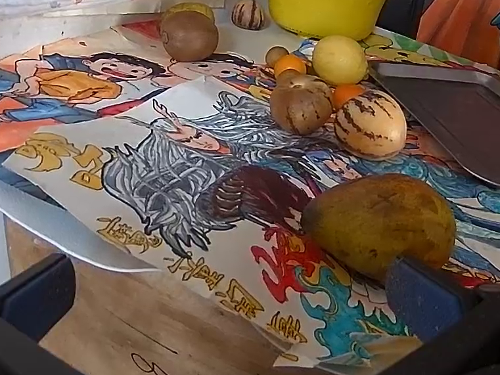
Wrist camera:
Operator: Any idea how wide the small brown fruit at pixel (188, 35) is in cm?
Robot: 6.3 centimeters
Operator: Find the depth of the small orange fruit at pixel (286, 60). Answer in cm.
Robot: 48.1 centimeters
